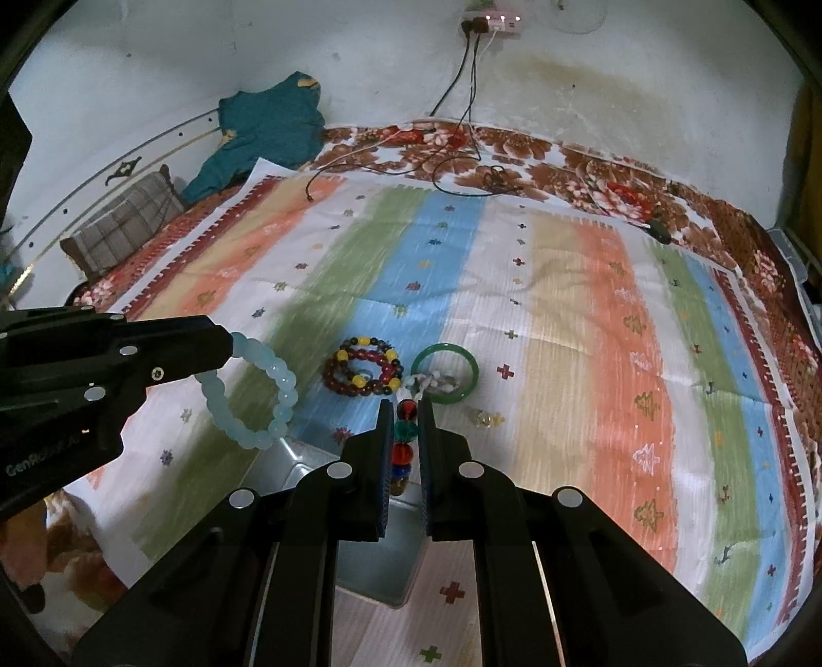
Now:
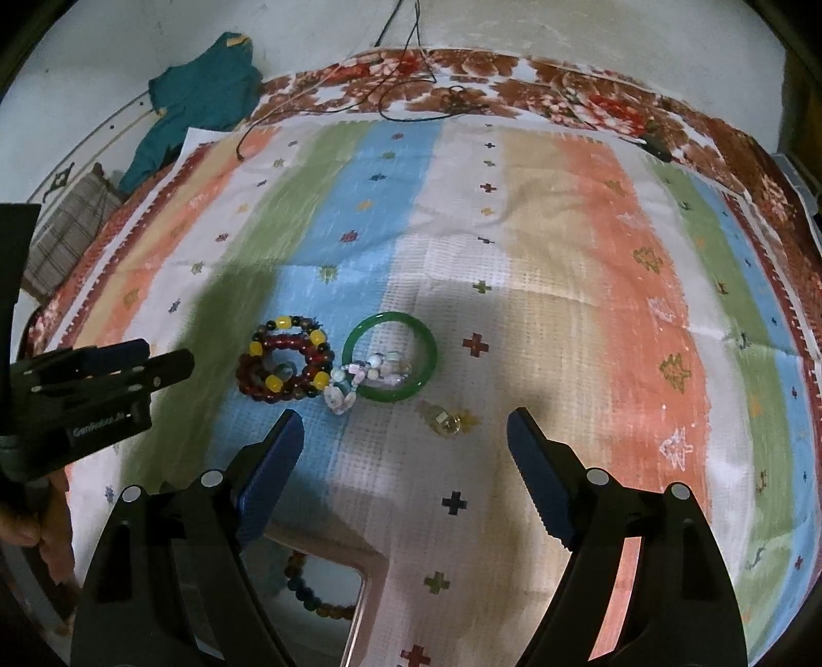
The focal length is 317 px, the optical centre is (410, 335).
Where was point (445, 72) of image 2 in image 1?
[488, 150]
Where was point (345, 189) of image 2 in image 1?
[408, 247]
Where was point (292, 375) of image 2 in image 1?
[370, 379]
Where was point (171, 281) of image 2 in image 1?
[253, 292]
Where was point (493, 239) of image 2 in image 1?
[521, 302]
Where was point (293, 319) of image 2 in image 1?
[371, 340]
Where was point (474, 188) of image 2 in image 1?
[509, 261]
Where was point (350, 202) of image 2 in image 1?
[413, 259]
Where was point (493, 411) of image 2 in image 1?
[515, 416]
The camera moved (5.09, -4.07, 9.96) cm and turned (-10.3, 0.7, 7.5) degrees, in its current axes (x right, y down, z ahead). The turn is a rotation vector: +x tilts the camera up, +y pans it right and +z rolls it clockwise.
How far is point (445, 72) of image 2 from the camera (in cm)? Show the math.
In image 1: (488, 150)
Lens distortion: too large to triangulate
Depth by eye ≈ 56.9 cm
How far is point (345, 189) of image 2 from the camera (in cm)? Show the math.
In image 1: (408, 247)
Lens distortion: too large to triangulate
Depth by eye ≈ 37.0 cm
